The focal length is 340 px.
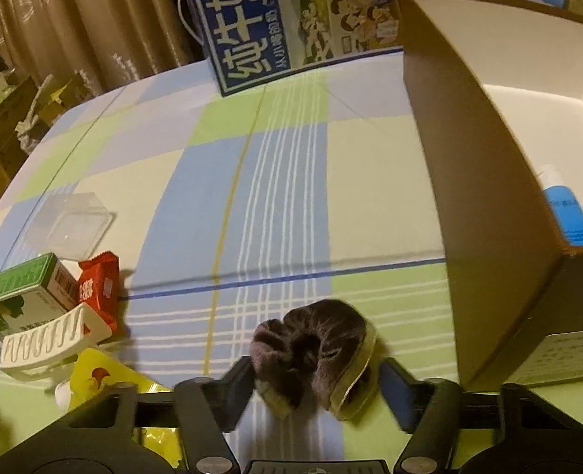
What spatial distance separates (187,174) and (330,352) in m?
0.24

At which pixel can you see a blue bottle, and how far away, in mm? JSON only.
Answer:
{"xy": [567, 210], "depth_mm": 179}

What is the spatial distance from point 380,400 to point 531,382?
0.08 m

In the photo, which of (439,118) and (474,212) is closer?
(474,212)

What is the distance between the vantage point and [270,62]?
39.6 cm

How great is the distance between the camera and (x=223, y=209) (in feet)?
0.89

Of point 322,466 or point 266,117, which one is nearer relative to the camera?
point 322,466

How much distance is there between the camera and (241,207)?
0.881 feet

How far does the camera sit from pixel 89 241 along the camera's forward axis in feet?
0.92

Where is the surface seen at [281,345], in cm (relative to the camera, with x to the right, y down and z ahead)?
(-0.4, 4.4, 13.8)

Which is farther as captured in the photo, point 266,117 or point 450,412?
point 266,117

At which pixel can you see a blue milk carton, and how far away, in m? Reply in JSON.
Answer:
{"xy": [243, 28], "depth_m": 0.354}

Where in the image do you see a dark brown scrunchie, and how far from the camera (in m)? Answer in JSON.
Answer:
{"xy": [313, 346], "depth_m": 0.140}

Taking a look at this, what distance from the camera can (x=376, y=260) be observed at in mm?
213

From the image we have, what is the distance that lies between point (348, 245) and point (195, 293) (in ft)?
0.34

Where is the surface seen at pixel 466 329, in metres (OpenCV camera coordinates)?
(0.084, 0.043, 0.149)

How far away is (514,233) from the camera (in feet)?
0.30

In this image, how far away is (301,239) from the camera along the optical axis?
0.24 meters

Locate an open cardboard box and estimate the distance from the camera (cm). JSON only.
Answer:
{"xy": [481, 219], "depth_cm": 12.7}

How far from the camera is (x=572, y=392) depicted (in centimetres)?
12.9

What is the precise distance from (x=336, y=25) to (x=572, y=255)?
1.373 ft
